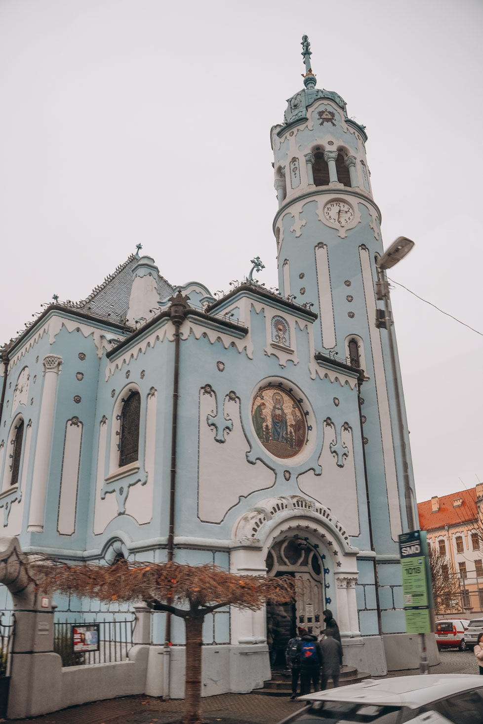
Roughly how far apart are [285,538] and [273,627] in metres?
2.40

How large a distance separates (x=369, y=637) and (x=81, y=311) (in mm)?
14196

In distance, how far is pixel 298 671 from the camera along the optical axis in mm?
13672

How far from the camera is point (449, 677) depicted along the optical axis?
5.88 metres

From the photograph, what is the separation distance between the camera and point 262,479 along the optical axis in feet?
57.7

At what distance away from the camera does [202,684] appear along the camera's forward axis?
14141mm

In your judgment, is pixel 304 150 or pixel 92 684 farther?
pixel 304 150

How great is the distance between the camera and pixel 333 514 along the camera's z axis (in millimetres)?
18922

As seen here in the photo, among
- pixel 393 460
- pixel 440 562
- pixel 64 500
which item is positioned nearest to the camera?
pixel 64 500

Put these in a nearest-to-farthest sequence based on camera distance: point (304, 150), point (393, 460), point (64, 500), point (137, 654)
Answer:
point (137, 654), point (64, 500), point (393, 460), point (304, 150)

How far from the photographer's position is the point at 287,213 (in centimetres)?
2708

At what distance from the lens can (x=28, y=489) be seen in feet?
61.2

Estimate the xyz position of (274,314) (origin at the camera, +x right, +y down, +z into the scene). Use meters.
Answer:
(1.09, -1.58, 20.05)

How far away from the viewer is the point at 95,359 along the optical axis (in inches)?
824

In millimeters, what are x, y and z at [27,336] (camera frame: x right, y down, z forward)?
(-7983, -939, 22500)

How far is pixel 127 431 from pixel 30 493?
11.5 feet

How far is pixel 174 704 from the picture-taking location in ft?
42.7

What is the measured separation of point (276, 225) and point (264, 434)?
508 inches

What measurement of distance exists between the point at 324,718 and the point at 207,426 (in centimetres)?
1173

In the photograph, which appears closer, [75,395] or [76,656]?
[76,656]

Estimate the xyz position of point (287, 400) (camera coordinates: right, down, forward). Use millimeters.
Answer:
(1499, 1267, 19594)

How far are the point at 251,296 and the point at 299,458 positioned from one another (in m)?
5.39

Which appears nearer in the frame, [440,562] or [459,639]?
[459,639]
